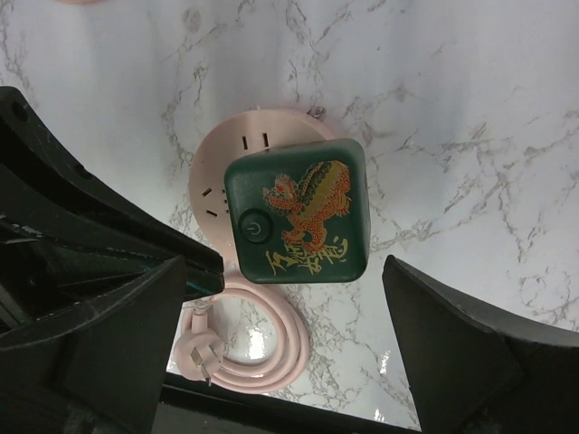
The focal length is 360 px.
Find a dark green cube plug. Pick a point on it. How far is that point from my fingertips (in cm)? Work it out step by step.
Where the fingertips would meet: pixel (283, 267), depth: about 14.9 cm
Dark green cube plug: pixel (296, 196), depth: about 14.0 cm
Forward = object depth - fingertip depth = 14.0 - 14.9 = -0.9 cm
Right of the fingertips: about 0.5 cm
Down from the fingertips: about -2.9 cm
Total distance = sqrt(forward^2 + right^2 + down^2) = sqrt((-0.9)^2 + 0.5^2 + (-2.9)^2) = 3.1 cm
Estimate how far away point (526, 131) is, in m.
0.189
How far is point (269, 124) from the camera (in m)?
0.195
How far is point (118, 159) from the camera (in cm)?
26.1
